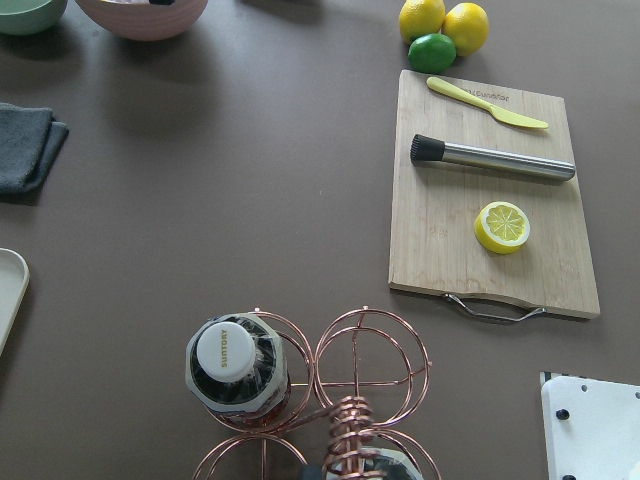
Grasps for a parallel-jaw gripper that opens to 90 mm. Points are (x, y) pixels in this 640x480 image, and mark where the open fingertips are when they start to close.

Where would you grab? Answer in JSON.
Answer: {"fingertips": [[471, 208], [526, 253]]}

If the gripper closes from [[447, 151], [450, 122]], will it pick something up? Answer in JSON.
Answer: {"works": false, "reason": "finger_hits_object"}

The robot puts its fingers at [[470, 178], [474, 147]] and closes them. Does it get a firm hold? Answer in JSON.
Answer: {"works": true}

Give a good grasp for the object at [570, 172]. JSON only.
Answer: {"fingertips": [[465, 183], [500, 148]]}

